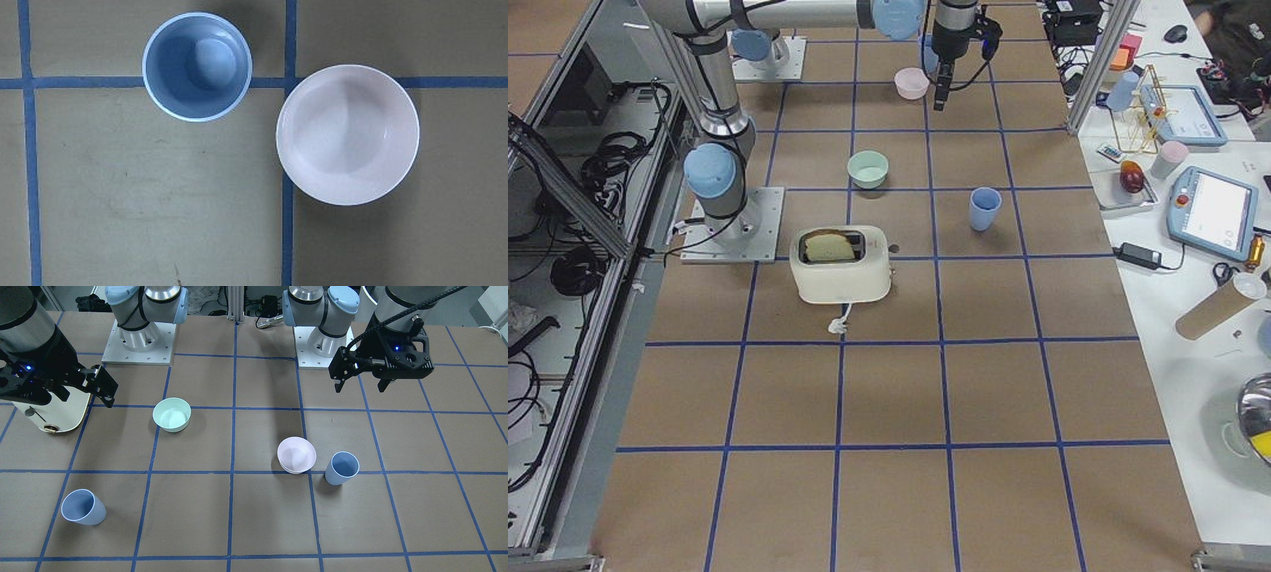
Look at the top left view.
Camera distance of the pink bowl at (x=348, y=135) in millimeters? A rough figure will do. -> 487 millimeters
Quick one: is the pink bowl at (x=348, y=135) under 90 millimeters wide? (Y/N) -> N
